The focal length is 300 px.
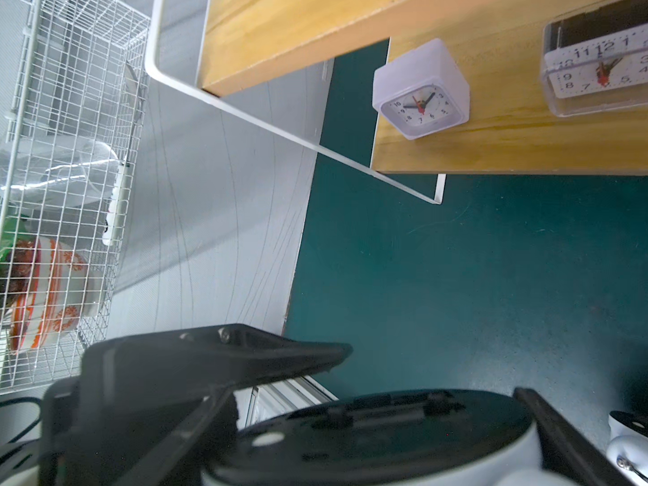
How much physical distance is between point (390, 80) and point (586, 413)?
36.1 centimetres

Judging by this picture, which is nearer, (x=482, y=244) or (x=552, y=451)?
(x=552, y=451)

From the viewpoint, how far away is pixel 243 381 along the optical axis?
0.464 ft

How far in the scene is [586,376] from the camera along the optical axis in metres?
0.279

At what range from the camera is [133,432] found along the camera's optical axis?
11.9cm

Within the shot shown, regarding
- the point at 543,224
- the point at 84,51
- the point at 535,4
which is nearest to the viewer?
the point at 535,4

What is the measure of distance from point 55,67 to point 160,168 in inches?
5.82

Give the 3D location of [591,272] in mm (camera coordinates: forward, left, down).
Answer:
(285, -287, 30)

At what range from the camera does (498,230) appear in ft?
1.178

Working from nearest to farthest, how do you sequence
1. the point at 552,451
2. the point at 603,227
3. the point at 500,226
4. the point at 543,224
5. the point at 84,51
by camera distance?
the point at 552,451
the point at 603,227
the point at 543,224
the point at 500,226
the point at 84,51

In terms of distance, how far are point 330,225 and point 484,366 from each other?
34.4 cm

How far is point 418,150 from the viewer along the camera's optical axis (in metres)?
0.266

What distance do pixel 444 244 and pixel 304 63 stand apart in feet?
1.134

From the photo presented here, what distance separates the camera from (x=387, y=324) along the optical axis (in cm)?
46.6

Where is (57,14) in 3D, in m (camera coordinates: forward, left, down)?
(0.394, 0.302, -0.245)

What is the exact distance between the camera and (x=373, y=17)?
0.090 metres

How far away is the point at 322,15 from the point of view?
10.5 centimetres

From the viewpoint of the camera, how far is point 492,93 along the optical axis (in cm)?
21.9

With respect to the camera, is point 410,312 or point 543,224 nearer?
point 543,224

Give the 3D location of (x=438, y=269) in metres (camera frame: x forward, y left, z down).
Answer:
(0.414, -0.166, 0.035)

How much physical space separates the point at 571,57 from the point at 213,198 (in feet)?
1.742

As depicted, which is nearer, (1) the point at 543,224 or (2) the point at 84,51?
(1) the point at 543,224
